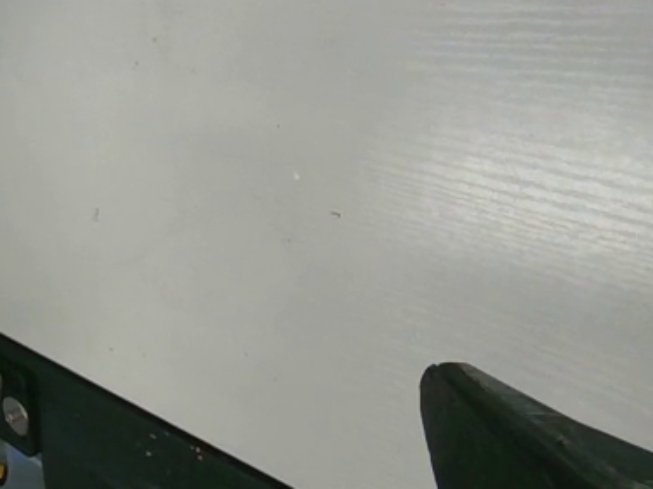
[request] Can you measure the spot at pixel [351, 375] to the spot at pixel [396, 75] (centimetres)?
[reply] 12.8 cm.
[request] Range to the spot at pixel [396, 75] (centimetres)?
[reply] 27.6 cm.
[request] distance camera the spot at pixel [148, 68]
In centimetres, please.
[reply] 34.6 cm.
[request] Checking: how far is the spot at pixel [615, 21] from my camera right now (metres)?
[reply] 0.232 m.
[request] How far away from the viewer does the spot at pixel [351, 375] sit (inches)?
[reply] 12.8 in.
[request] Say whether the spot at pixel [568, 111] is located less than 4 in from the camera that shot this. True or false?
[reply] False.
